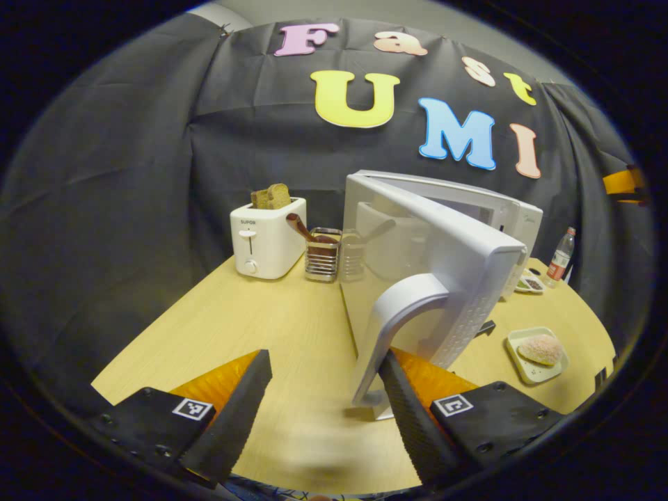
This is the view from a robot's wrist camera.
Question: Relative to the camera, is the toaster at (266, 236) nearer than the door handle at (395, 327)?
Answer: no

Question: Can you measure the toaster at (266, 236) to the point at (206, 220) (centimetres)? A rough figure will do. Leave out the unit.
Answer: 53

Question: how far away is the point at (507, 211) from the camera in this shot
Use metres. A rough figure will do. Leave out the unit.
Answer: 0.37

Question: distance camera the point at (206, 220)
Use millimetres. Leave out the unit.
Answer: 802

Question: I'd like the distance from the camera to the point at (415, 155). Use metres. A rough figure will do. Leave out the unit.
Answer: 0.75

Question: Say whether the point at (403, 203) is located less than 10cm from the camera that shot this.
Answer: no

